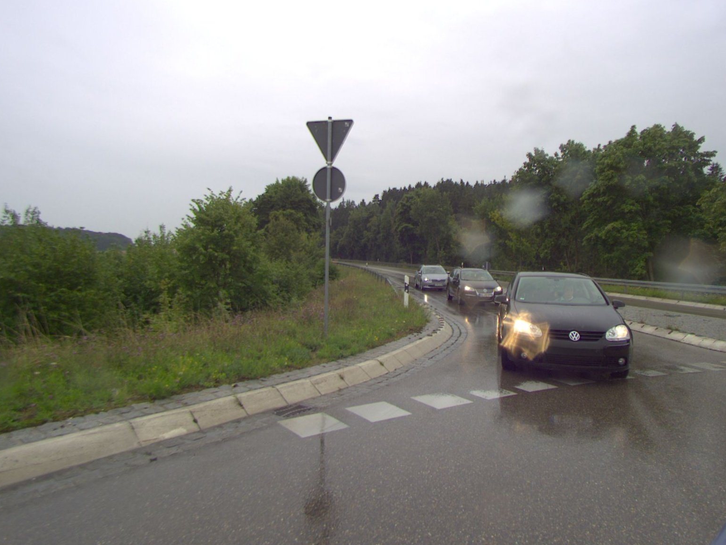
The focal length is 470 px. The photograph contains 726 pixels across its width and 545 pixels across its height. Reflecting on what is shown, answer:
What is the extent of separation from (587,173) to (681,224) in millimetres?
8752

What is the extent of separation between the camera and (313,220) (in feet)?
263

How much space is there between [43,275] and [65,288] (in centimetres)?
59

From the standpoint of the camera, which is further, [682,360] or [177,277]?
[177,277]

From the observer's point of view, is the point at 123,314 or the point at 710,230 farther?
the point at 710,230

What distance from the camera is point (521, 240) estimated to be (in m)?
50.5

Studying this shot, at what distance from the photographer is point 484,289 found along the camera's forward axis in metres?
18.1

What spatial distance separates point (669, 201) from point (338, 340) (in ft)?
131

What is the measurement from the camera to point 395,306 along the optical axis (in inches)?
516

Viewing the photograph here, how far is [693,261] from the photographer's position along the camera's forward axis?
33.2 metres

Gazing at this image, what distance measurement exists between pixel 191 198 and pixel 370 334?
1033cm

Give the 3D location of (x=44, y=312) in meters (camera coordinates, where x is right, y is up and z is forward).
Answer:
(-7.01, -0.85, 10.65)

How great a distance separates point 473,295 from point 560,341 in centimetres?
1239

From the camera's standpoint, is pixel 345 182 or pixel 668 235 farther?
pixel 668 235

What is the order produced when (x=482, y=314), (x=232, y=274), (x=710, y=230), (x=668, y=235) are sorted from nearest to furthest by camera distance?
(x=232, y=274)
(x=482, y=314)
(x=710, y=230)
(x=668, y=235)

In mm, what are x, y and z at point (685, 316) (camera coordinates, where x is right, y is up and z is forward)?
(8854, -1168, 12536)

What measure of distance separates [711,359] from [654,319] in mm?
4319

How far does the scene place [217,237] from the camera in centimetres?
1601

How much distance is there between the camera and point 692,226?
3307 cm

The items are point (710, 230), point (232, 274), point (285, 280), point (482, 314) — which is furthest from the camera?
point (710, 230)

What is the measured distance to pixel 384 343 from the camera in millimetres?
7945

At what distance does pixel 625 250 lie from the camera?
3463 centimetres

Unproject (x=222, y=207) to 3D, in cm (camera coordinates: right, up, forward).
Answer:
(-498, 223, 1693)
